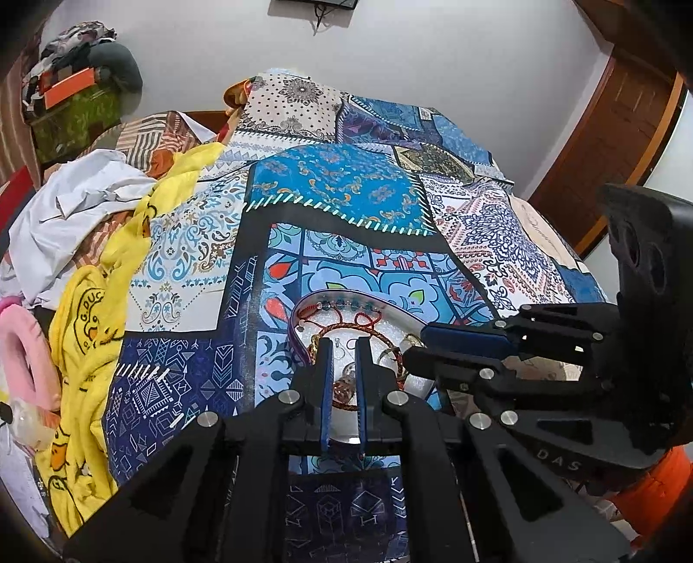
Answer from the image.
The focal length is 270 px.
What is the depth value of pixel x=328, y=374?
Roughly 94 millimeters from the viewpoint.
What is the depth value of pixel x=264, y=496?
Roughly 41 millimeters from the viewpoint.
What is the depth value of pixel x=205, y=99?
Roughly 1064 millimeters from the viewpoint.
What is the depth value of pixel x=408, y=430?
Roughly 65 millimeters from the viewpoint.
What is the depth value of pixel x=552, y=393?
Roughly 67 millimeters from the viewpoint.
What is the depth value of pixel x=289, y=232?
Roughly 227 millimeters from the viewpoint.
